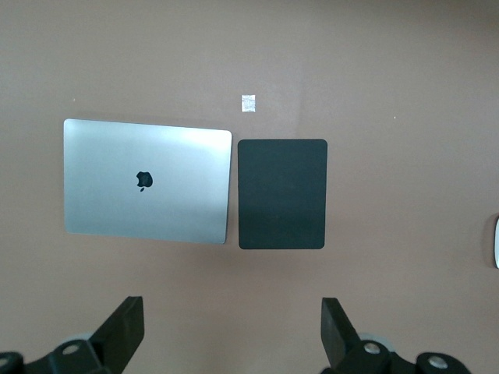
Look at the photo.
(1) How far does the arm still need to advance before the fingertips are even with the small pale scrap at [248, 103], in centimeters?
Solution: 39.3
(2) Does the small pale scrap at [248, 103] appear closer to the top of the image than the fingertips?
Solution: yes
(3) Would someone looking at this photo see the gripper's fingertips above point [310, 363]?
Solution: yes
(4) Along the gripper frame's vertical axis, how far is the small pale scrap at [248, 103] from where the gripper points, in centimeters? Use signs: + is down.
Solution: -18.4
